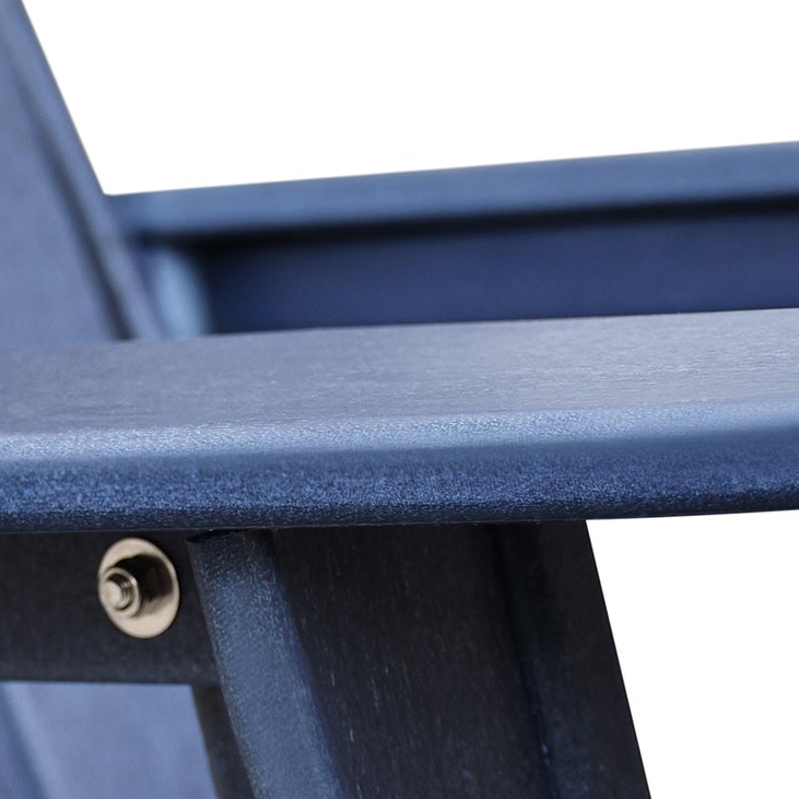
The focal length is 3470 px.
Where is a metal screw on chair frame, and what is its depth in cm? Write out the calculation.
Position in the image: (138, 587)
Edge pixels: (122, 538), (154, 636)
Size in the image = √((154 - 122)² + (636 - 538)²) = 103 px
Real size ≈ 1.8 cm
Distance = focal length × real size / size in the image = 3470 × 1.8 / 103 = 60.6 cm
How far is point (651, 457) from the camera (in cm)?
48.2
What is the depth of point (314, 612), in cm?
56.9
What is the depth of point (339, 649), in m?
0.573
